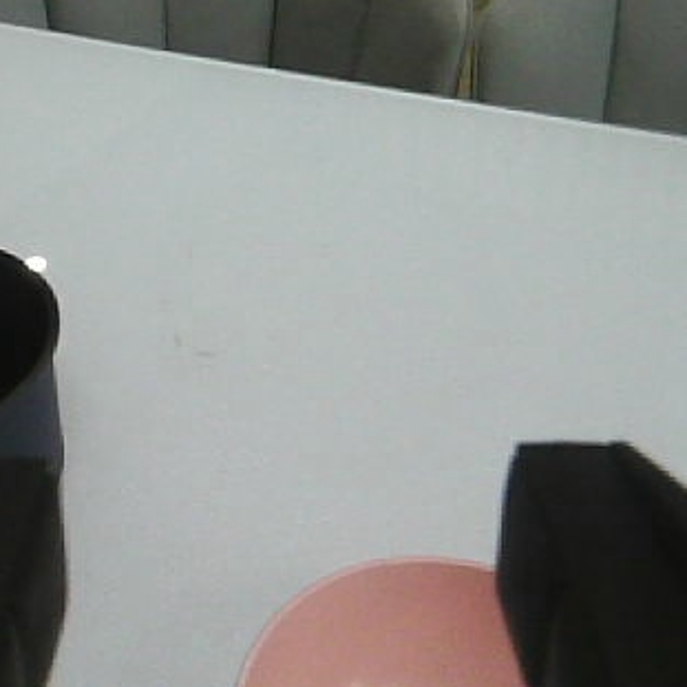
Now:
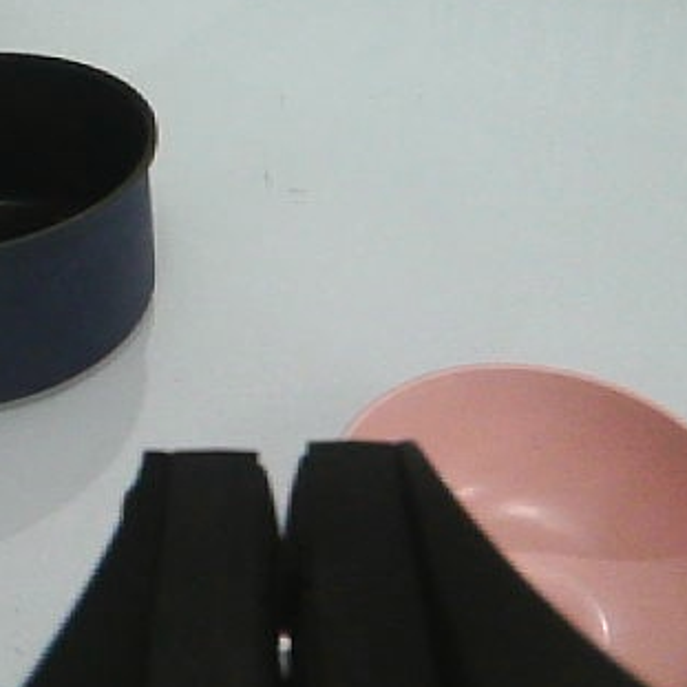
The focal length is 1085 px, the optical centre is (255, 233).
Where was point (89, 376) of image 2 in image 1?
out of view
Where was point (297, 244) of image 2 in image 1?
[207, 412]
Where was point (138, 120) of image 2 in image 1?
[39, 306]
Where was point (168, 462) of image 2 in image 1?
on the gripper
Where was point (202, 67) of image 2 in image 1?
[110, 221]
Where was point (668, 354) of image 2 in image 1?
hidden
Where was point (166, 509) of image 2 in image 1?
on the gripper
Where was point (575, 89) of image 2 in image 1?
[475, 234]
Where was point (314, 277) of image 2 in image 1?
[226, 448]
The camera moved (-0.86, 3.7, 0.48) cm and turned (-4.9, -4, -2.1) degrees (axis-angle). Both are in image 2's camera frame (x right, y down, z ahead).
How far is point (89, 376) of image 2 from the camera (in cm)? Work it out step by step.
In image 1: out of view, so can't triangulate
Estimated depth ≈ 46.7 cm
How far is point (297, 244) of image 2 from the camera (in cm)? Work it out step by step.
In image 1: (207, 412)
Lens distortion: small
Corrected for the turn = (207, 412) rotated by (4.9, 4, 2.1) degrees = (278, 317)
Parallax in y = 317 - 244 = 73 px
Pixels from centre = 317 - 233 = 84 px
Depth = (focal length × move down - pixels from centre × move ahead) / parallax = (1085 × 3.7 - 84 × 0.48) / 73 = (4014.5 - 40.32) / 73 = 3974.18 / 73 = 54.4 cm
